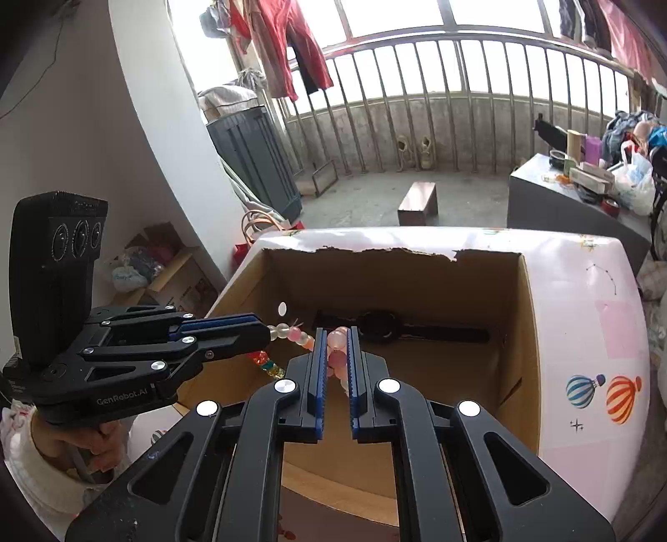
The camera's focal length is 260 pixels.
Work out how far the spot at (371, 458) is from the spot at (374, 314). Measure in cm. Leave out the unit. 17.1
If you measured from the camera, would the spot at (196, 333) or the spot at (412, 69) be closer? spot at (196, 333)
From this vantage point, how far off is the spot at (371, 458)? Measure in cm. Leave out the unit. 21.4
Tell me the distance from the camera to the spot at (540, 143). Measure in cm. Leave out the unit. 105.3
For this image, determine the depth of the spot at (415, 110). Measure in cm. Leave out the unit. 137.9
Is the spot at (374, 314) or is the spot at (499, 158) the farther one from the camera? spot at (499, 158)
